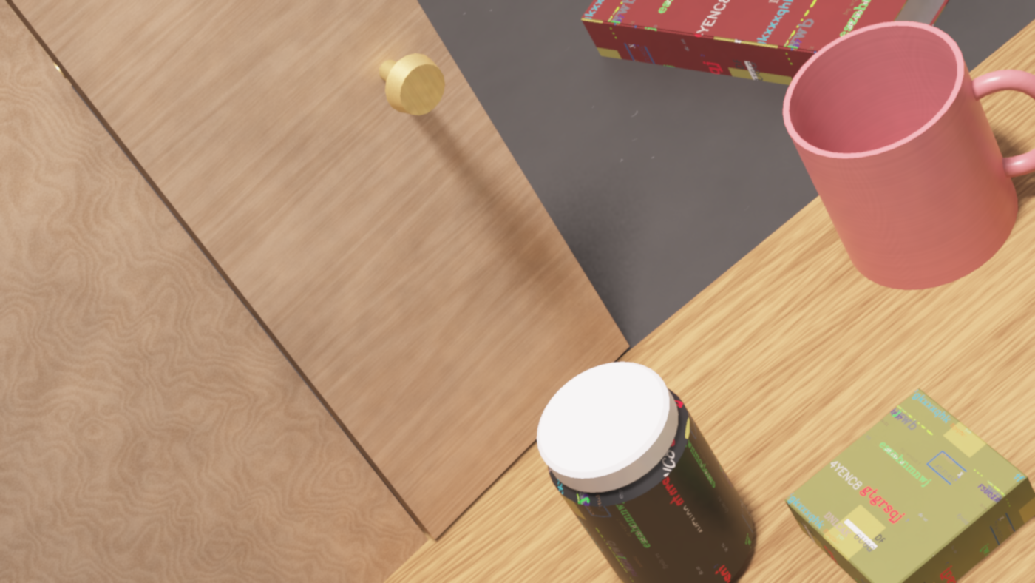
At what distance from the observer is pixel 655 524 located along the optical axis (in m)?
0.994

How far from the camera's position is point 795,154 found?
3.976 ft

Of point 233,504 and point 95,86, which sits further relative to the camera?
point 233,504

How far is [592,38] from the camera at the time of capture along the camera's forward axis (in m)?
1.327

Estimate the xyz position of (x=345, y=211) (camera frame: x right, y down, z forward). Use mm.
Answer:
(-79, -37, 1019)

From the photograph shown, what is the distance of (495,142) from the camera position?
1057 millimetres

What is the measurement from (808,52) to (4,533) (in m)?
0.509

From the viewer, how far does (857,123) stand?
1.137m

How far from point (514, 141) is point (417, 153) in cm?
29.4

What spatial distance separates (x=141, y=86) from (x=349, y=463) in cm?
24.5

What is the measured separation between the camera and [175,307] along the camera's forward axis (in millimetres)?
991

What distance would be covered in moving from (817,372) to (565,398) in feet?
0.522

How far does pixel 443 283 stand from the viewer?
1.071m

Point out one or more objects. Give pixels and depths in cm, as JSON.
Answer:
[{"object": "jar", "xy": [643, 479], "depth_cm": 98.0}]

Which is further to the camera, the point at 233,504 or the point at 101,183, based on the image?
the point at 233,504

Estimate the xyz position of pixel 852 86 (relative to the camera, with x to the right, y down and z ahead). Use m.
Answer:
(0.170, -0.103, 1.122)

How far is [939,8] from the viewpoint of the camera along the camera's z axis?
123.7 cm

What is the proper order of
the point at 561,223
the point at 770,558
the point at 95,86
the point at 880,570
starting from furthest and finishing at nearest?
the point at 561,223, the point at 770,558, the point at 880,570, the point at 95,86
